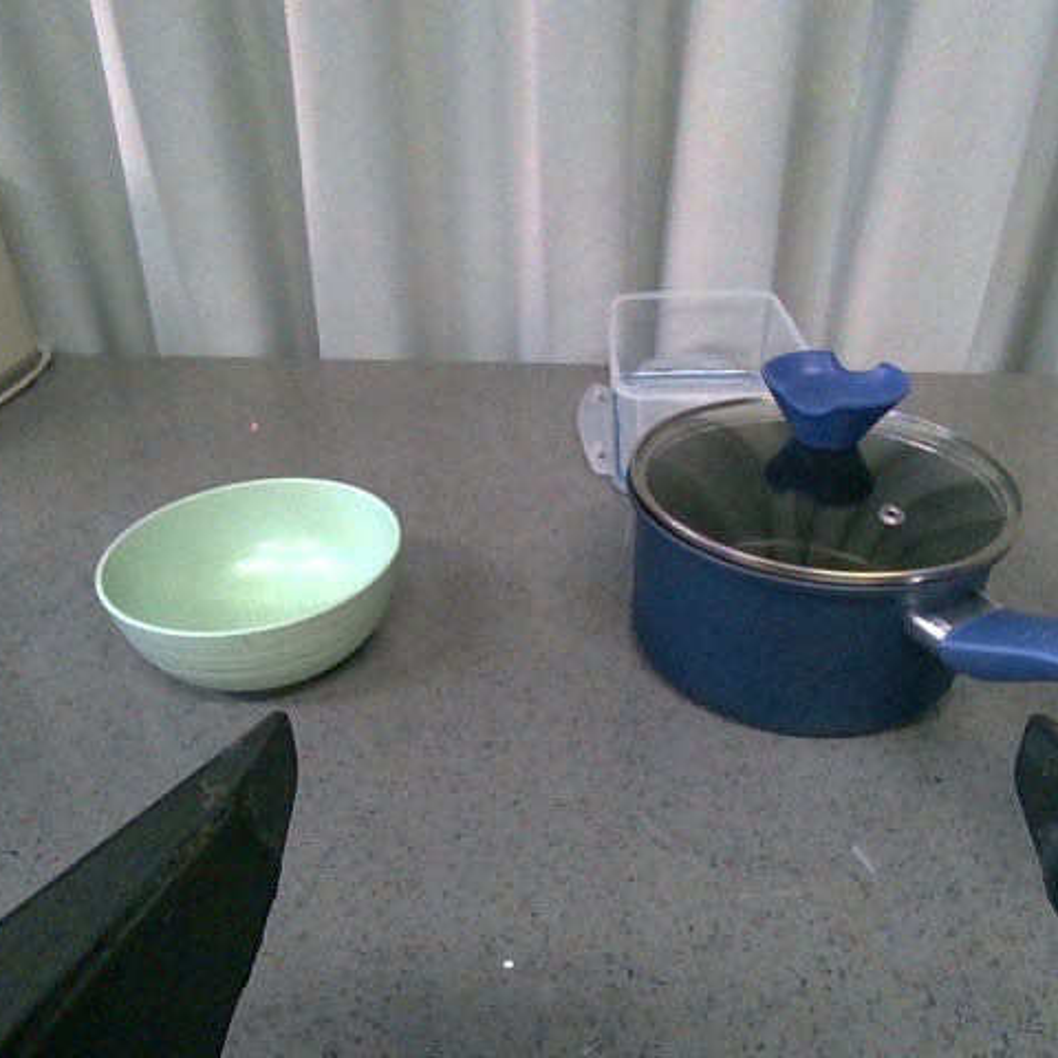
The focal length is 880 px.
1. Find the true width of the green bowl. (Unit: cm) A rough figure will do.
approx. 13 cm
2. At what distance from the camera does the green bowl appear, in cm? A rough figure will do.
approx. 45 cm
